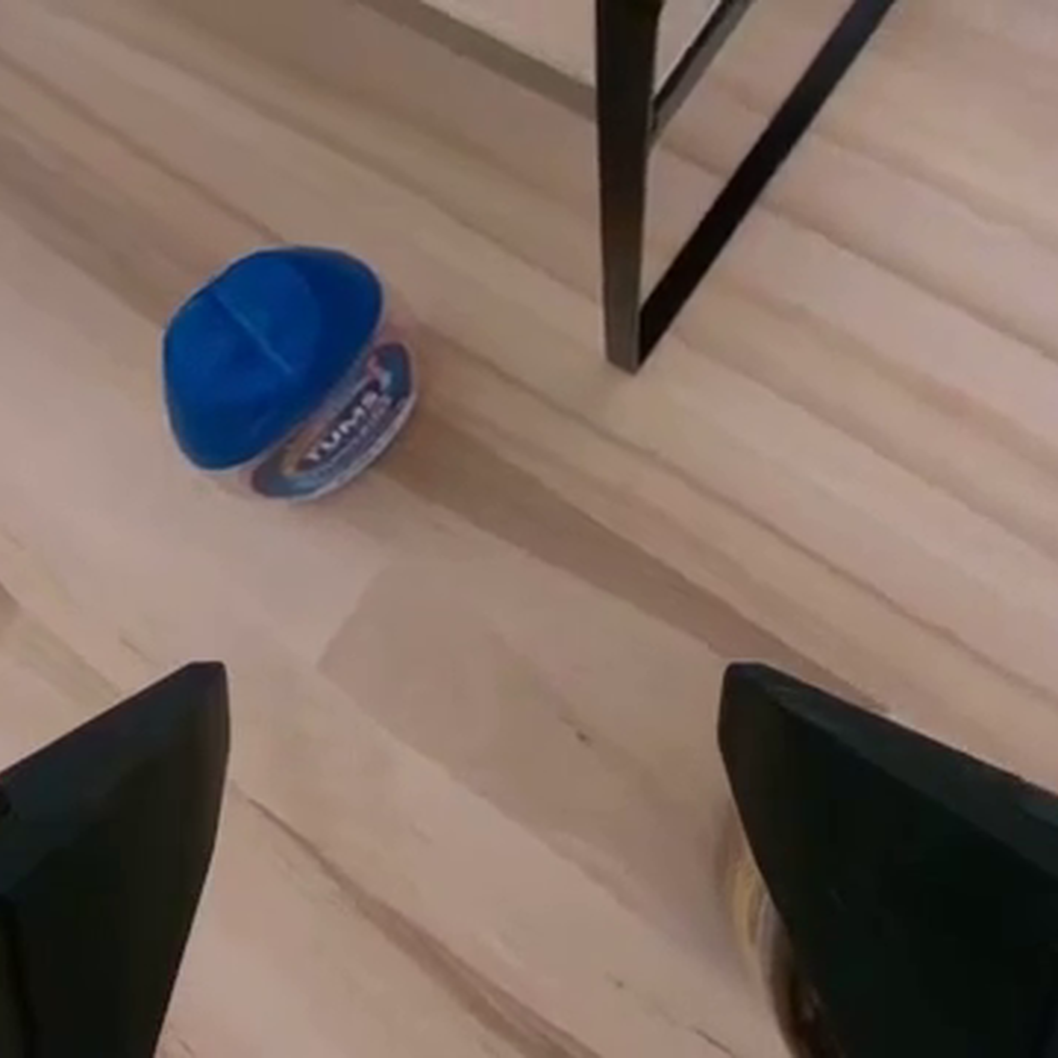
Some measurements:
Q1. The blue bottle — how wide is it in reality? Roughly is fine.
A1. 0.07 m

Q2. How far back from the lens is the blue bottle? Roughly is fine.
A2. 0.24 m

